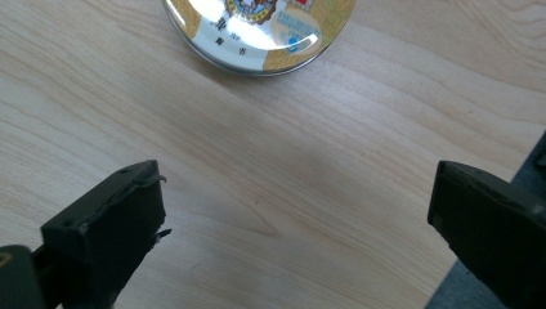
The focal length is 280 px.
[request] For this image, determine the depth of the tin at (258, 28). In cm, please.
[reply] Maybe 10 cm.
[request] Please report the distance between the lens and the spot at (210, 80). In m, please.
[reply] Close to 0.12 m.
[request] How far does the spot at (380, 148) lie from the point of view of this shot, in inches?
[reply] It's roughly 5 in from the lens.
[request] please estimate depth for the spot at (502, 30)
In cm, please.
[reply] 14 cm, roughly.
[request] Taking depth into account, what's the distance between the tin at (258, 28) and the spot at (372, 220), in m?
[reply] About 0.11 m.
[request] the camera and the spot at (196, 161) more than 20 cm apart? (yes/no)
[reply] no
